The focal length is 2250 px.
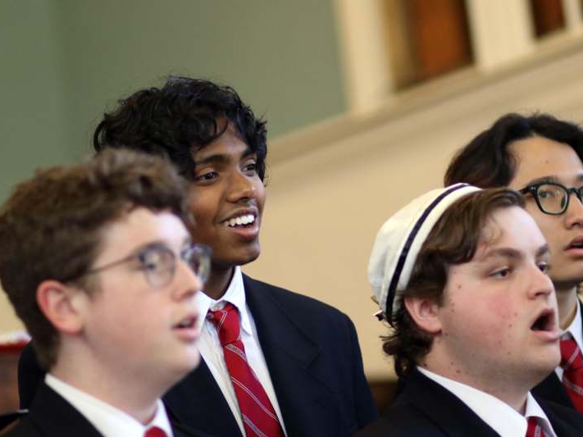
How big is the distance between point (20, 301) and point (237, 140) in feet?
5.56

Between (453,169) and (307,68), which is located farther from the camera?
(307,68)

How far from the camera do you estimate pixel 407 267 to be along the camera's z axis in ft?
17.6

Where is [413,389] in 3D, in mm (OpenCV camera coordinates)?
(282, 396, 5210)

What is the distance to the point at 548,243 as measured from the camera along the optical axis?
21.1 feet

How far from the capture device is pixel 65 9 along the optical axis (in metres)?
20.1

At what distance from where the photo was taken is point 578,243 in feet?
21.1

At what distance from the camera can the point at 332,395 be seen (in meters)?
5.85

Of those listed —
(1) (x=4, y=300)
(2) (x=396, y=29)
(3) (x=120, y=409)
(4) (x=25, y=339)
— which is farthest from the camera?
(1) (x=4, y=300)

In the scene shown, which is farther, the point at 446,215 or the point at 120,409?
the point at 446,215

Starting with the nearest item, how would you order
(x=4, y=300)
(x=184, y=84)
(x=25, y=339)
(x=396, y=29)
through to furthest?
(x=184, y=84)
(x=25, y=339)
(x=396, y=29)
(x=4, y=300)

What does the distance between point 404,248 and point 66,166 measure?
1150mm

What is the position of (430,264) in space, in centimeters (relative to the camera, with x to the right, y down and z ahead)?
(32, 11, 528)

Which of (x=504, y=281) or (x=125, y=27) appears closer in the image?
(x=504, y=281)

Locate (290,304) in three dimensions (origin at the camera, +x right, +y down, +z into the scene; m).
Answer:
(0.00, 0.24, 6.18)

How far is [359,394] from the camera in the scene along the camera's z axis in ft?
19.8

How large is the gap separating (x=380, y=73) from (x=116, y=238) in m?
11.3

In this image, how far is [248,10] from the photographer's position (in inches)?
664

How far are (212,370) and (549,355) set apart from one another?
94cm

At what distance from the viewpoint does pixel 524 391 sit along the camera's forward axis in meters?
5.17

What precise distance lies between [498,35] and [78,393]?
997cm

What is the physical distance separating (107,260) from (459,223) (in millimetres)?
1278

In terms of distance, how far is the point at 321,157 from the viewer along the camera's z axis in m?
15.9
